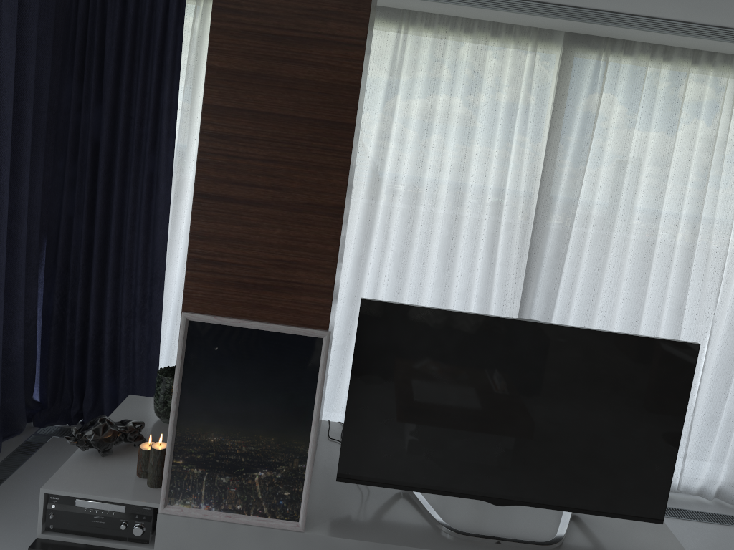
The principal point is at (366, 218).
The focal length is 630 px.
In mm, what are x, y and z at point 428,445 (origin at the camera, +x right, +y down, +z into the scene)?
(226, 838, 2332)

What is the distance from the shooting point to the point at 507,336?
89.6 inches

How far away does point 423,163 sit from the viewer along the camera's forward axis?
11.5 feet

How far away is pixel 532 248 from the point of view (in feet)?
11.7

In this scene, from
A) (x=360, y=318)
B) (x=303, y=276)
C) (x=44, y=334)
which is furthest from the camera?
(x=44, y=334)

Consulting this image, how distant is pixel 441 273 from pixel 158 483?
6.22ft

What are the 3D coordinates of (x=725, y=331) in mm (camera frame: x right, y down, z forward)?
(2074, 652, 3661)

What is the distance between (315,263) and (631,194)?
7.23 ft

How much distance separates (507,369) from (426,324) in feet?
1.11

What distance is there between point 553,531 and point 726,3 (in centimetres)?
211

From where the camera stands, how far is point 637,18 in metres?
2.84

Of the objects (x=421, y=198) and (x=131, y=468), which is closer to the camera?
(x=131, y=468)

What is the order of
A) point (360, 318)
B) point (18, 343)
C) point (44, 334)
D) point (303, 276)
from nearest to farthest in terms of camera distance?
point (303, 276) → point (360, 318) → point (18, 343) → point (44, 334)

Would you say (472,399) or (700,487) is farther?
(700,487)

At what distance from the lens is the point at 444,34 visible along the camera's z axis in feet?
11.3

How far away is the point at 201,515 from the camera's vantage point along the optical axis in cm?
216

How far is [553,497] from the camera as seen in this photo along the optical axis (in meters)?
2.35

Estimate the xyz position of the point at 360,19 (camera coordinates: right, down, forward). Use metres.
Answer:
(-0.02, -0.63, 2.00)

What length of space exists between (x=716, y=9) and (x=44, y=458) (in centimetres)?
378

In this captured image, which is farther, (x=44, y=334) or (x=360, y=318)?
(x=44, y=334)

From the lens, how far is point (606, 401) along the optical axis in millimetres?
2305

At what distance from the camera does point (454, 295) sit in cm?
368

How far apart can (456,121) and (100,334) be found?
2.37m
